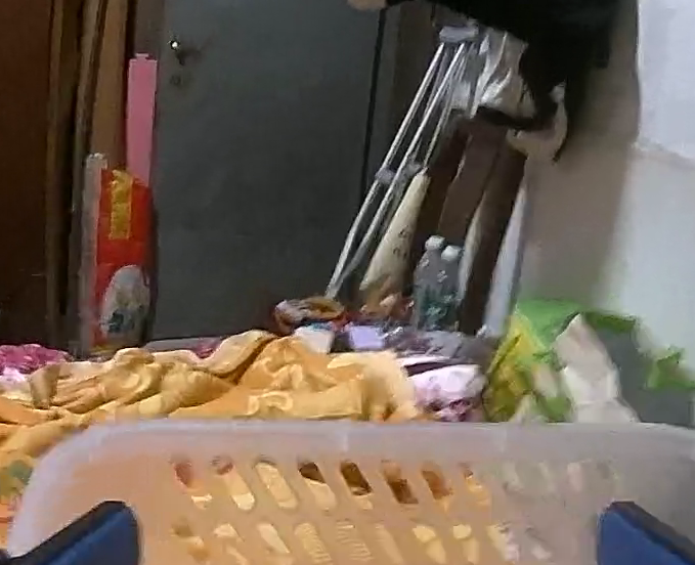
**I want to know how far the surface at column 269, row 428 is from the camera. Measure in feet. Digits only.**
0.9

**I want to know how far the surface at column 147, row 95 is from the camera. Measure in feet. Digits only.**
8.0

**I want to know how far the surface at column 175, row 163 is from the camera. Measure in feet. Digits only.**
8.2

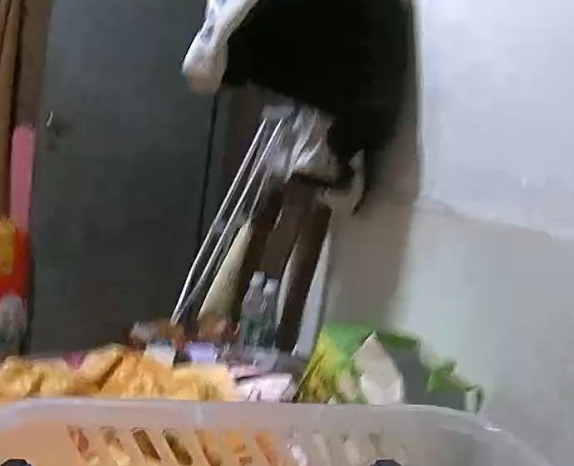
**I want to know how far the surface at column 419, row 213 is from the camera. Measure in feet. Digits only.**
4.2

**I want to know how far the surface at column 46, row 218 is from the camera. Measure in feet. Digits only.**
8.0

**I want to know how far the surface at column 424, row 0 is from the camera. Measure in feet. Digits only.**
4.3

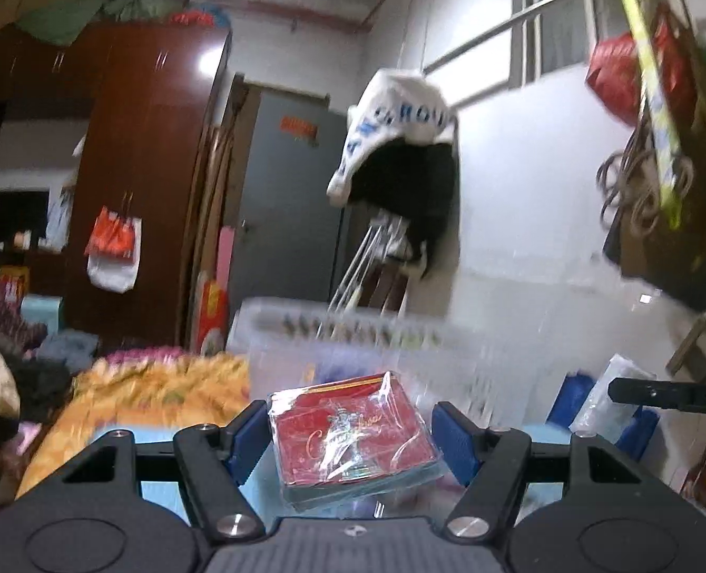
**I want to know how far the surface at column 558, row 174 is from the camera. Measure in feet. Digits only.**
3.3

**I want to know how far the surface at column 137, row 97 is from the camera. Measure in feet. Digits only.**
6.5

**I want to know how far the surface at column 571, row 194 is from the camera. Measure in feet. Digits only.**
3.1

